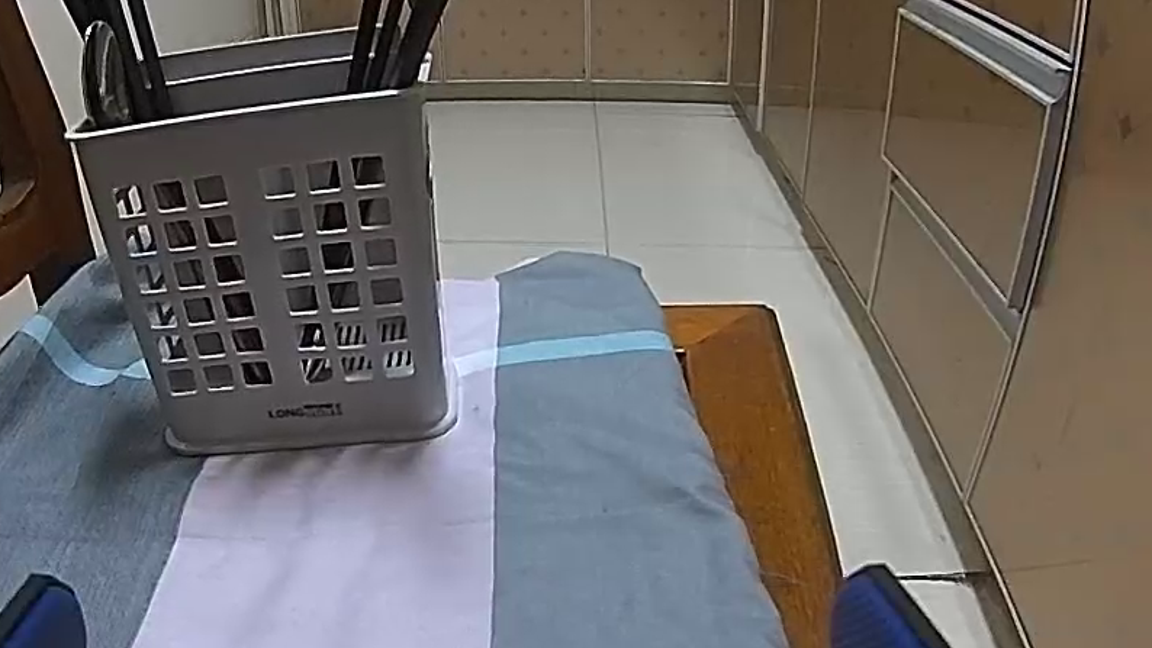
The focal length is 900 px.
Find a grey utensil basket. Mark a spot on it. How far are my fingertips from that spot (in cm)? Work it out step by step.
Where the fingertips would meet: at (474, 574), depth ≈ 12.9 cm
Grey utensil basket: at (272, 219), depth ≈ 34.1 cm
Forward = object depth - fingertip depth = 34.1 - 12.9 = 21.2 cm
Right of the fingertips ≈ -7.7 cm
Down from the fingertips ≈ -7.8 cm
Straight-line distance = sqrt(forward^2 + right^2 + down^2) = sqrt(21.2^2 + (-7.7)^2 + (-7.8)^2) = 23.9 cm
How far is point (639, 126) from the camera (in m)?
2.094
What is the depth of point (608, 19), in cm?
216.6
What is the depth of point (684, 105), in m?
2.214
